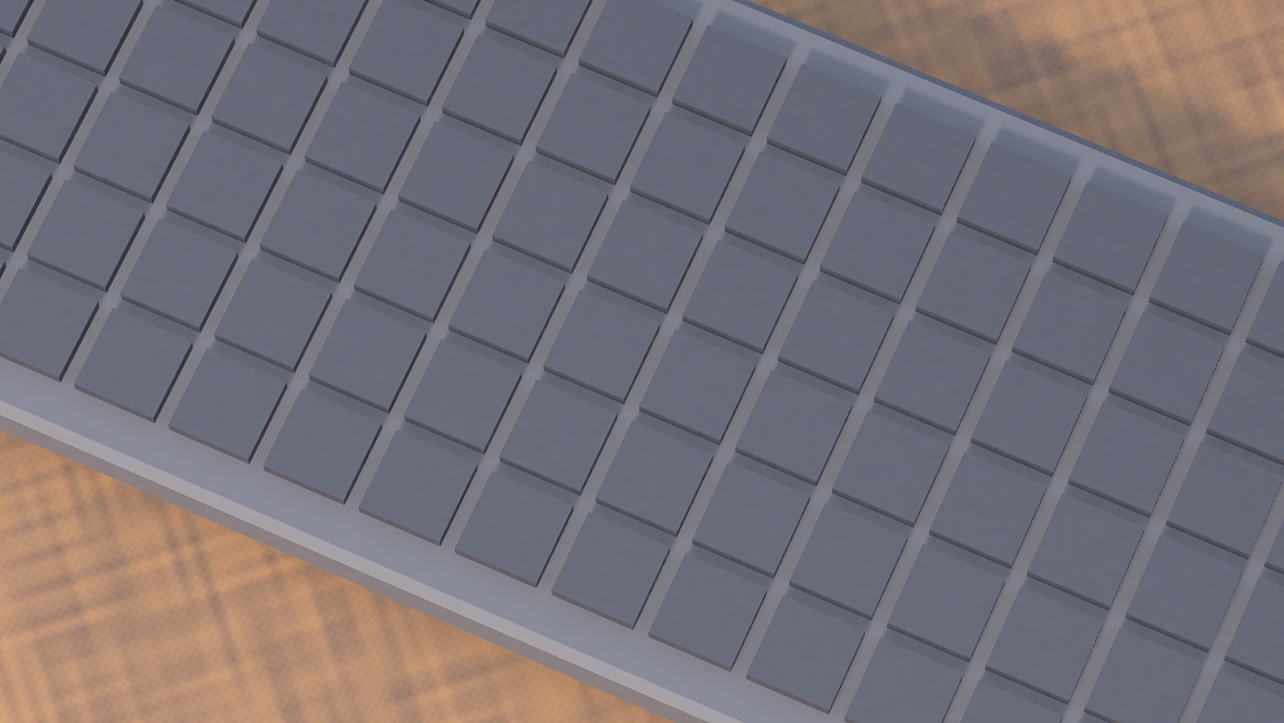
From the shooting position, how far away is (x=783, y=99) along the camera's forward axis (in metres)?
0.950

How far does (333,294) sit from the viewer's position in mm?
939

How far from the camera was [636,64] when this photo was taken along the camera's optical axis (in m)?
0.950

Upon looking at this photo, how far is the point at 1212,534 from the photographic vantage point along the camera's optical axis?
919mm

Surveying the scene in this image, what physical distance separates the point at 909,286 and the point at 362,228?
0.100 m

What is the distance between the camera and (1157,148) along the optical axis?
3.155 feet

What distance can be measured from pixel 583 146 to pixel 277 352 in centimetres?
6.8

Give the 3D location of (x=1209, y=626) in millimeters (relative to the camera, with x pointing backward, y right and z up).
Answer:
(-914, 101, -47)

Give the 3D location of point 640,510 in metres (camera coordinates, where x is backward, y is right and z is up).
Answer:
(-0.921, 0.000, -0.027)

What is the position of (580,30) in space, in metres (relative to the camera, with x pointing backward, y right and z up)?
(-0.955, -0.011, 0.061)

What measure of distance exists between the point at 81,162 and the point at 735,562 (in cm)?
14.2

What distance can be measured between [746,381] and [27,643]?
0.139 metres

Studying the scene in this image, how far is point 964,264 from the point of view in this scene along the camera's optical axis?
93.6 cm

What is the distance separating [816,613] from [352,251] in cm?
10.9

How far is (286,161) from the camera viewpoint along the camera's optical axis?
94.7 centimetres

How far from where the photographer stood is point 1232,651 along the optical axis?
912 millimetres

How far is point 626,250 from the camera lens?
93.8cm

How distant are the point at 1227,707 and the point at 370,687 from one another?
15.4cm
